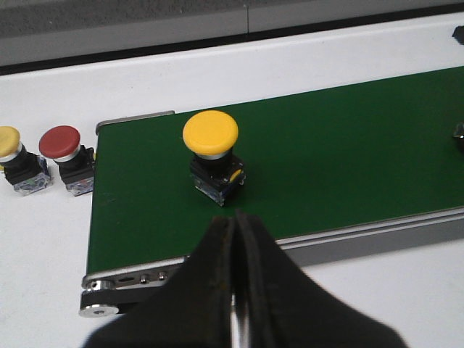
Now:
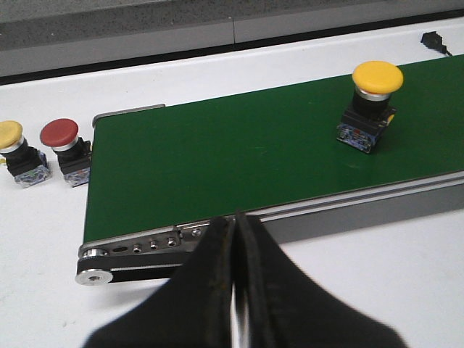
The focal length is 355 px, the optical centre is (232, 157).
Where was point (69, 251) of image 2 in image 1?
[72, 269]
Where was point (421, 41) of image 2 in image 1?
[453, 36]
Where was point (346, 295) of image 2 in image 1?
hidden
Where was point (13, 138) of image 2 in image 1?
[10, 146]
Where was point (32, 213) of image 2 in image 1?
[32, 224]
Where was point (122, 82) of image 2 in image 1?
[126, 75]
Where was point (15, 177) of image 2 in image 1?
[14, 185]
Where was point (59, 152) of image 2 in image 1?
[59, 163]
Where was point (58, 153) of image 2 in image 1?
[58, 163]
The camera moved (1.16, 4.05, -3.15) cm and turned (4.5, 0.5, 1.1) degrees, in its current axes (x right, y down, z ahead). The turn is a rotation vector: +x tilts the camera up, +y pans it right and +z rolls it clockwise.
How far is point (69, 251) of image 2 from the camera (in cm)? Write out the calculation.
In image 1: (72, 269)
Lens distortion: small
Without the rotation = (72, 269) rotated by (-4.5, -0.5, -1.1) degrees = (66, 304)
Disparity in y = 304 - 251 = 53 px
Pixels from centre = 304 - 157 = 147 px
Depth = (focal length × move down - pixels from centre × move ahead) / disparity = (355 × 4.05 - 147 × (-3.15)) / 53 = (1437.75 - (-463.05)) / 53 = 1900.8 / 53 = 35.9 cm
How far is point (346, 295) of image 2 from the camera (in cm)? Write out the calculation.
In image 1: hidden, so can't triangulate
Estimated depth ≈ 31.6 cm
